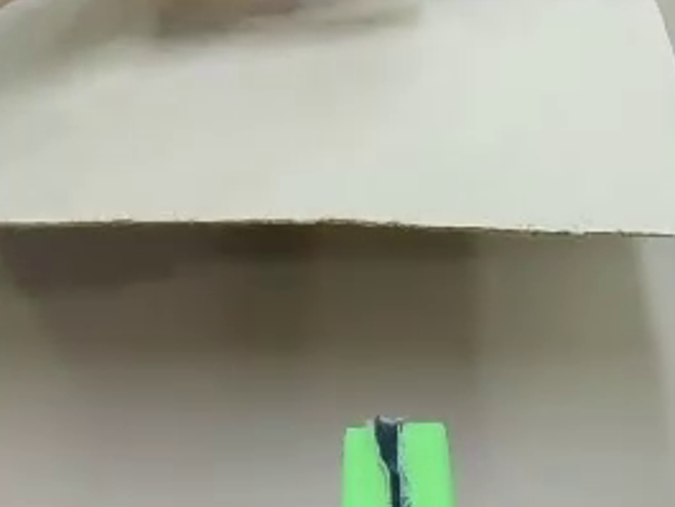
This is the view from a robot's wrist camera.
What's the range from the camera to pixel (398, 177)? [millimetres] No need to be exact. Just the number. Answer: 313
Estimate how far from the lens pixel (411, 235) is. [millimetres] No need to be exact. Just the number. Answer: 421
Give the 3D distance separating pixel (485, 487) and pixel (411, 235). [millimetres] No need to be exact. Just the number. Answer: 123
